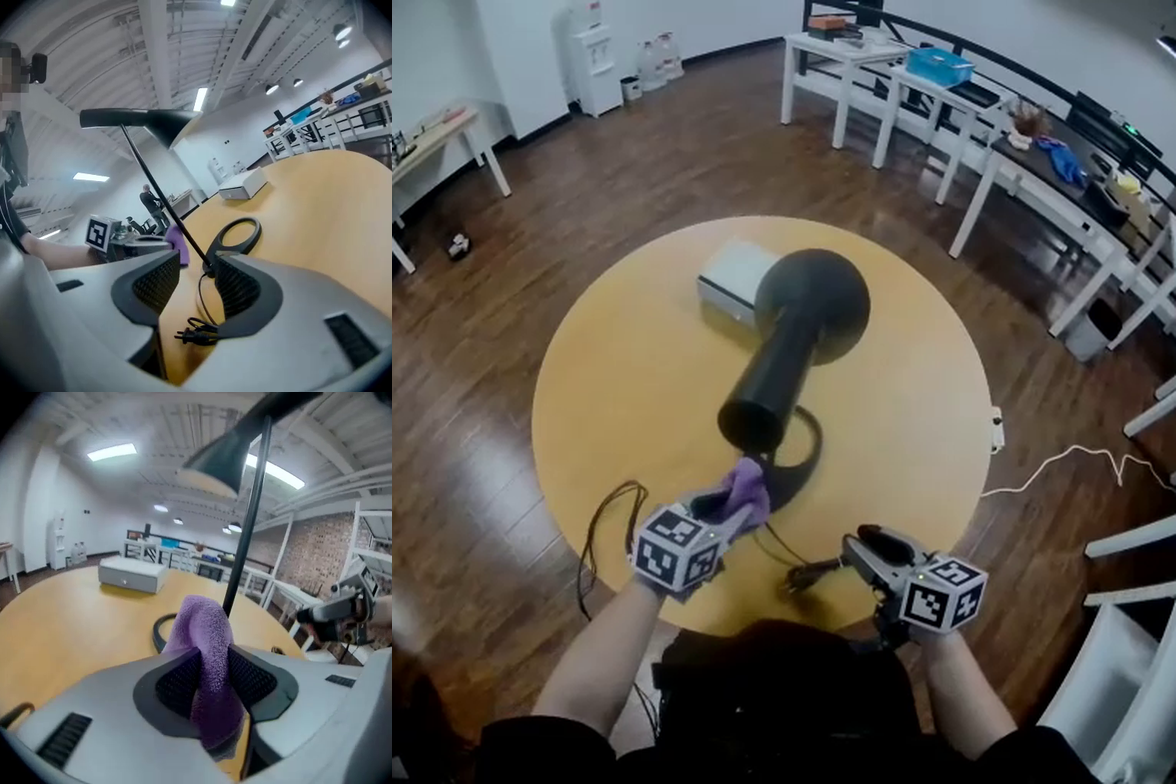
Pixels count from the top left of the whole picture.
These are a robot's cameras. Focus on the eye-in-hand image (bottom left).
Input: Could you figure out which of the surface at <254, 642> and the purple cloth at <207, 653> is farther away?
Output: surface at <254, 642>
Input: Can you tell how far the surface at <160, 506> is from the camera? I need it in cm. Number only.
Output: 350.1
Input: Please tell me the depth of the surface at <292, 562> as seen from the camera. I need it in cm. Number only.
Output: 205.8
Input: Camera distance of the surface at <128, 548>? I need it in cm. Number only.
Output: 308.3
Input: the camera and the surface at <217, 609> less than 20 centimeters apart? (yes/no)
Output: Yes
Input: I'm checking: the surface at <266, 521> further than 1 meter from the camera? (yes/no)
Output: Yes
